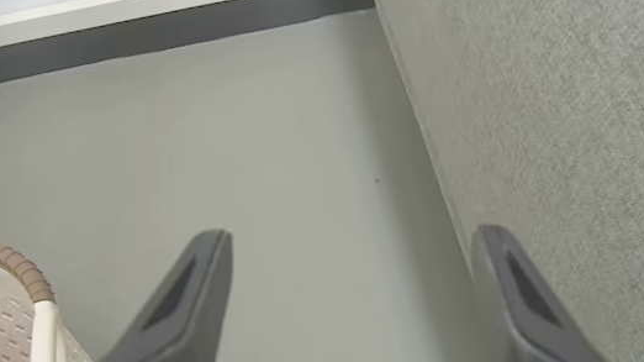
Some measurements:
What's the depth of the point at <441, 25> in this frame?
[A] 31 centimeters [B] 20 centimeters [C] 12 centimeters
Answer:
A
What's the depth of the point at <66, 146> in this frame?
[A] 118 centimeters [B] 59 centimeters [C] 29 centimeters [D] 235 centimeters
Answer:
B
What's the depth of the point at <112, 200> in this frame?
[A] 118 centimeters [B] 254 centimeters [C] 55 centimeters
Answer:
C
What's the depth of the point at <628, 4> in this frame?
[A] 18 centimeters [B] 31 centimeters
Answer:
A
What's the depth of the point at <612, 63> in this frame?
[A] 34 centimeters [B] 5 centimeters [C] 10 centimeters [D] 18 centimeters
Answer:
D
What's the depth of the point at <24, 184> in this frame?
[A] 41 centimeters [B] 57 centimeters [C] 80 centimeters
Answer:
B
How far does the camera sit from the point at <149, 71>?
[A] 63 centimeters [B] 16 centimeters [C] 32 centimeters [D] 123 centimeters
Answer:
A
How far is the point at <441, 25> located from the point at <112, 200>?
[A] 35 centimeters [B] 74 centimeters
Answer:
A
